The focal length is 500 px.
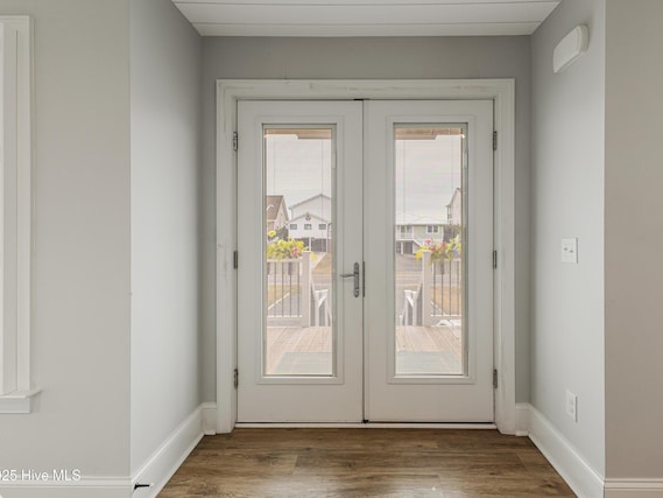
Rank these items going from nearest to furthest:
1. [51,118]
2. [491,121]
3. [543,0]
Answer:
[51,118]
[543,0]
[491,121]

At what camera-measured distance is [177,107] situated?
2715 mm

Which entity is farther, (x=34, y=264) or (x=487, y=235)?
(x=487, y=235)

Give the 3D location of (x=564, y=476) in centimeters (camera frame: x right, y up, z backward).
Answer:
(118, -115, -249)

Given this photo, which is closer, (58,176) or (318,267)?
(58,176)

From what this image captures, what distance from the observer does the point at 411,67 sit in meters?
3.06

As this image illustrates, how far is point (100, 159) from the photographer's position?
218cm

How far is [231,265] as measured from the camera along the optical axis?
3.14 m

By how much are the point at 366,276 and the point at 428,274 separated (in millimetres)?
396

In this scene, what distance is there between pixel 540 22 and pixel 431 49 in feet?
2.06

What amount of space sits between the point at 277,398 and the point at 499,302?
1.52 m

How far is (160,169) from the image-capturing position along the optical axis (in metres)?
2.48

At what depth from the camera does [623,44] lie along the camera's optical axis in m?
2.11

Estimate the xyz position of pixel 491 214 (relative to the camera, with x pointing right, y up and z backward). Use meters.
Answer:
(1.00, 0.22, -3.11)

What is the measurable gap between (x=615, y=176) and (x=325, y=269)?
172 centimetres

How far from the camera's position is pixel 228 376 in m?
3.13

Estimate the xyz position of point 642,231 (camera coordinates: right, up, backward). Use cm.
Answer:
(134, 8, -212)

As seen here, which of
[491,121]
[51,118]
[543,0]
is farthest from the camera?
[491,121]

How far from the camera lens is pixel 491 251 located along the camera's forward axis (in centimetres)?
311

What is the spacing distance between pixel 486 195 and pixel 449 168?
0.95 ft

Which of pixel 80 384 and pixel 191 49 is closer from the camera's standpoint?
pixel 80 384

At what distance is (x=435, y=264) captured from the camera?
3170 mm

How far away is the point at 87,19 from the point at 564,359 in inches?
109
